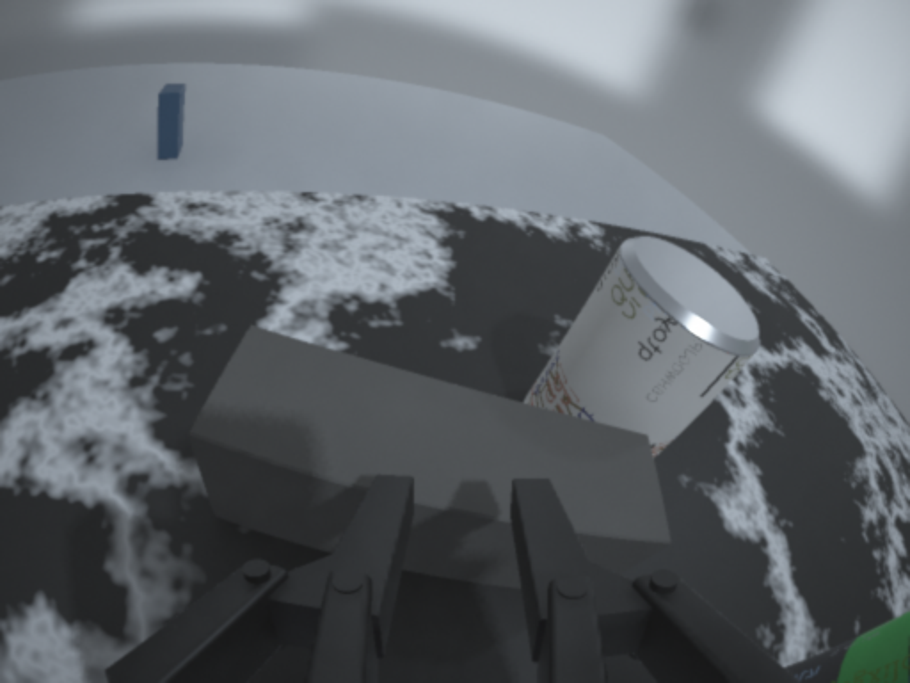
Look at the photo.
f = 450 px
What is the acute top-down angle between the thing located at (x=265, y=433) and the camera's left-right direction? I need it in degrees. 5°
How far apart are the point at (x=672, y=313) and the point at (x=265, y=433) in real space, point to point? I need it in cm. 13.7 centimeters
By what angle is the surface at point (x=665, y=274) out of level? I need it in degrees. 0°
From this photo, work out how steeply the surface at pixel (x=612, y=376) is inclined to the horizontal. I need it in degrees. 90°
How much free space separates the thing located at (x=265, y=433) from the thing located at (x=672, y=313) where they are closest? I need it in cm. 0.5 centimeters
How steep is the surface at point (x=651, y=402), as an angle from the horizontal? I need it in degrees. 90°
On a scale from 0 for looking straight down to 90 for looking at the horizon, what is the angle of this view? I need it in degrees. 50°
